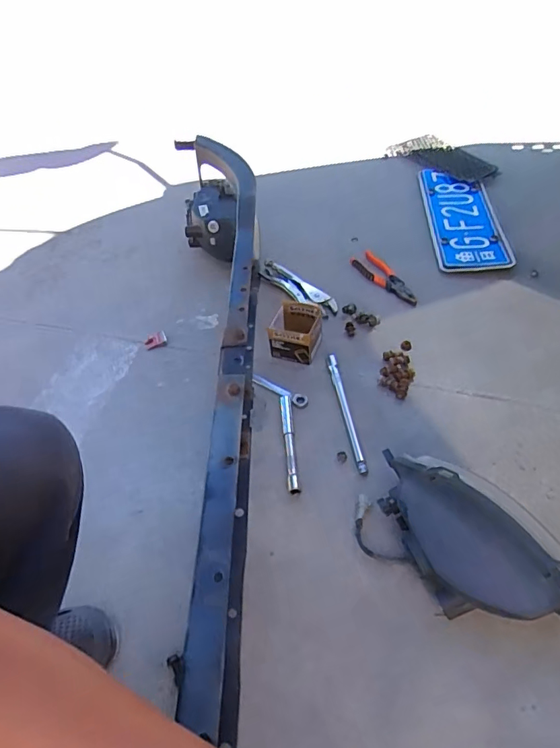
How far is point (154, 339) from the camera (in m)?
0.974
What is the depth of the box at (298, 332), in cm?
92.7
